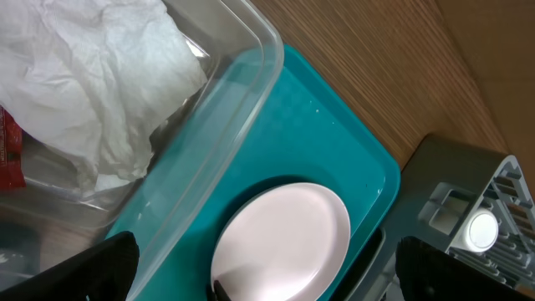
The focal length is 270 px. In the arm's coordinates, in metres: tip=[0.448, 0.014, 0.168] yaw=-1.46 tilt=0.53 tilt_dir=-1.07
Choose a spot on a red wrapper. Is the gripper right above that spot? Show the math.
Red wrapper: pixel (15, 176)
Spot straight below the gripper: (210, 183)
Offset right in the picture: about -0.100 m
Offset up in the picture: about -0.001 m
Picture right, in the arm's axes = (cos(yaw), sin(yaw)) = (cos(-1.46), sin(-1.46)) = (0.111, -0.994)
Picture up, in the arm's axes = (-sin(yaw), cos(yaw)) = (0.994, 0.111)
Move = offset right * picture right + offset up * picture up = -0.100 * (0.111, -0.994) + (-0.001) * (0.994, 0.111) = (-0.012, 0.099) m
New position = tip + move = (0.448, 0.014) + (-0.012, 0.099) = (0.436, 0.113) m
Distance to move = sqrt((-0.012)^2 + 0.099^2) = 0.100 m
Lined up (within 0.02 m)? 0.100 >= 0.02, so no
